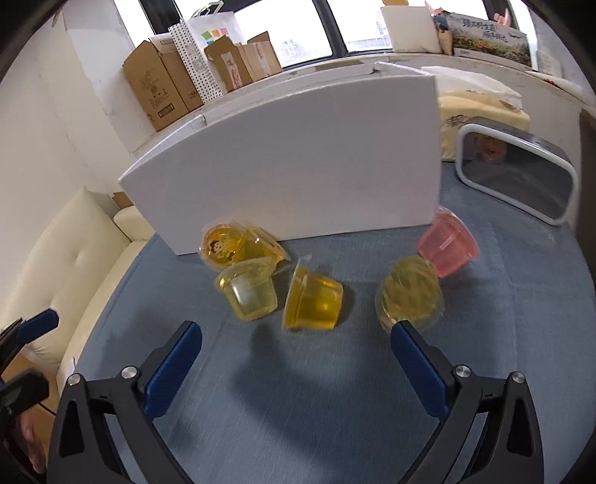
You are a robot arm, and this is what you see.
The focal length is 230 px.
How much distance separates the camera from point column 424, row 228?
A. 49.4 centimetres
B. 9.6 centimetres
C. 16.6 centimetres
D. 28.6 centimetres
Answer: C
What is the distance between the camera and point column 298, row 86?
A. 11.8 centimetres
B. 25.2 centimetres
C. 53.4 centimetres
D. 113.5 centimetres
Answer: B
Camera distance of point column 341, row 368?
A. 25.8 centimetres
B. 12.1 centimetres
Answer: B
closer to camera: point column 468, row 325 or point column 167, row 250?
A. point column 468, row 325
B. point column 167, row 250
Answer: A
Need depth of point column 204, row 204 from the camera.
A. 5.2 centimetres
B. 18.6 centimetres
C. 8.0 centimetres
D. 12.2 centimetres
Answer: B
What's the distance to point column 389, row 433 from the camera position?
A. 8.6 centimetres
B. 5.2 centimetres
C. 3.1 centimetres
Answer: A
